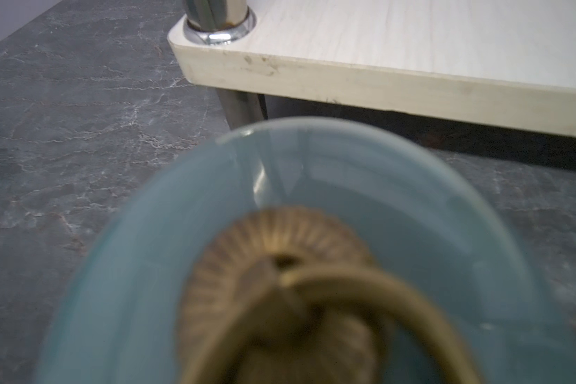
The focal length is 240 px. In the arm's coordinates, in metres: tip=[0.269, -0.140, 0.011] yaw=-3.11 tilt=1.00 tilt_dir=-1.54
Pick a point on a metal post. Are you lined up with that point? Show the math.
Metal post: pixel (220, 21)
Where the gripper would land if lowered vertically: (296, 340)
Error right in the image ≈ -0.029 m
Error up in the image ≈ 0.100 m
Image right, in the arm's axes = (cos(yaw), sin(yaw)) = (cos(-3.11), sin(-3.11)) = (-1.000, -0.032)
Image up, in the arm's axes = (-sin(yaw), cos(yaw)) = (0.032, -1.000)
Move = error right * image right + error up * image up = -0.029 * (-1.000, -0.032) + 0.100 * (0.032, -1.000) = (0.032, -0.099) m
Target = tip + move = (0.269, -0.140) + (0.032, -0.099) = (0.301, -0.239) m
Length of the move = sqrt(0.032^2 + (-0.099)^2) = 0.104 m
Lined up (within 0.02 m)? 0.104 >= 0.02, so no
